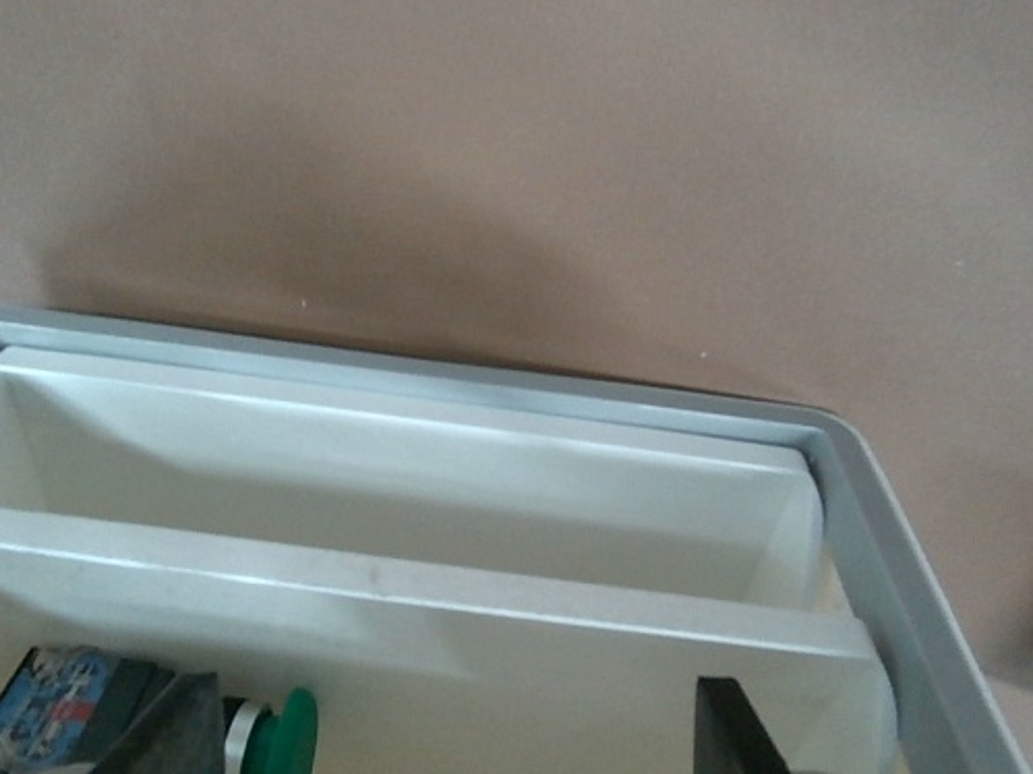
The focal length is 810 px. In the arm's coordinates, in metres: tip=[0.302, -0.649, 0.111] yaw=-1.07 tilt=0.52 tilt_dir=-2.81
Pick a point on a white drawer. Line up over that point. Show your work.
White drawer: at (359, 597)
Where the gripper would land: (459, 721)
Gap right in the picture ~ -0.027 m
Gap up in the picture ~ 0.005 m
Picture right, in the arm's axes = (cos(yaw), sin(yaw)) = (cos(-1.07), sin(-1.07)) = (0.480, -0.877)
Picture up, in the arm's axes = (-sin(yaw), cos(yaw)) = (0.877, 0.480)
Move = gap right * picture right + gap up * picture up = -0.027 * (0.480, -0.877) + 0.005 * (0.877, 0.480) = (-0.009, 0.026) m
Target = tip + move = (0.302, -0.649) + (-0.009, 0.026) = (0.293, -0.623) m
Distance to move = sqrt((-0.009)**2 + 0.026**2) = 0.028 m
Lined up to begin with (within 0.02 m)? 0.028 >= 0.02, so no
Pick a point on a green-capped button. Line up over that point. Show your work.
Green-capped button: at (268, 750)
Where the gripper would land: (459, 721)
Gap right in the picture ~ -0.051 m
Gap up in the picture ~ -0.036 m
Picture right, in the arm's axes = (cos(yaw), sin(yaw)) = (cos(-1.07), sin(-1.07)) = (0.480, -0.877)
Picture up, in the arm's axes = (-sin(yaw), cos(yaw)) = (0.877, 0.480)
Move = gap right * picture right + gap up * picture up = -0.051 * (0.480, -0.877) + (-0.036) * (0.877, 0.480) = (-0.056, 0.027) m
Target = tip + move = (0.302, -0.649) + (-0.056, 0.027) = (0.246, -0.622) m
Distance to move = sqrt((-0.056)**2 + 0.027**2) = 0.062 m
Lined up to begin with (within 0.02 m)? 0.062 >= 0.02, so no
